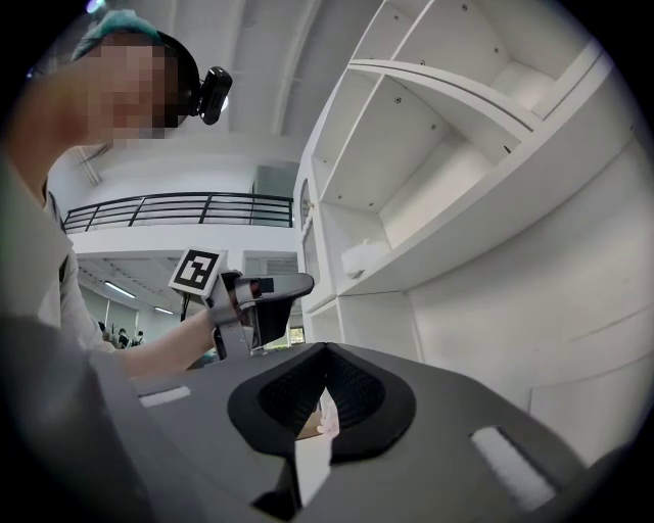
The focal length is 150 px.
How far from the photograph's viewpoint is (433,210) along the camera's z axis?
14.52 inches

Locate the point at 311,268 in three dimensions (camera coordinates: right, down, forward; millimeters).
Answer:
(-64, 25, 586)

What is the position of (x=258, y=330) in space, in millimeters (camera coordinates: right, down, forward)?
(-103, 102, 206)

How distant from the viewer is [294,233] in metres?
2.415

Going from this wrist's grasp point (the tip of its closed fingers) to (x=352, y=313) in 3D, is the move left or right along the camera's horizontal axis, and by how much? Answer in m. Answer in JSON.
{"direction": "right", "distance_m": 0.066}

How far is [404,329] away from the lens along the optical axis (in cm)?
39.1

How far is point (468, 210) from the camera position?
4.65 inches

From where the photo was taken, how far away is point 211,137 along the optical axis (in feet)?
8.388

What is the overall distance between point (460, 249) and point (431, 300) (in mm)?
217

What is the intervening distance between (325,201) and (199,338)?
0.490m

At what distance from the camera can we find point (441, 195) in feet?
1.118

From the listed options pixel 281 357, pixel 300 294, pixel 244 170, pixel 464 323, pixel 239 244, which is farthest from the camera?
pixel 244 170

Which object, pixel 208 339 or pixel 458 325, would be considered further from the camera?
pixel 458 325

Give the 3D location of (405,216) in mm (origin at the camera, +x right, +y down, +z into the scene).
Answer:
(254, -150, 466)

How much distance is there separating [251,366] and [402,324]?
43.3cm

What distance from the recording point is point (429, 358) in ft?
1.139

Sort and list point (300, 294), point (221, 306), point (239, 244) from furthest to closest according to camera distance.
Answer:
point (239, 244)
point (300, 294)
point (221, 306)

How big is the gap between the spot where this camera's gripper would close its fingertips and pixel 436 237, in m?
0.168

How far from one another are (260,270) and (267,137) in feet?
10.984

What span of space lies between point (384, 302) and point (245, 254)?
2171 millimetres

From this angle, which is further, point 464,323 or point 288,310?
point 464,323

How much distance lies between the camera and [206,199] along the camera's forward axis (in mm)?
2342

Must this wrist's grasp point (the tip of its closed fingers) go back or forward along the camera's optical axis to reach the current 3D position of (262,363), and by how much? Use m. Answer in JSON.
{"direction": "back", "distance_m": 0.036}

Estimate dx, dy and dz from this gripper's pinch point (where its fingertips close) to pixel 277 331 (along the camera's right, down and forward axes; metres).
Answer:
(-0.071, 0.055, 0.115)

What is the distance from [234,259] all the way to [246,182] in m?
2.273

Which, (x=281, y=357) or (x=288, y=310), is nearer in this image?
(x=281, y=357)

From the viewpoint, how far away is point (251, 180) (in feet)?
10.480
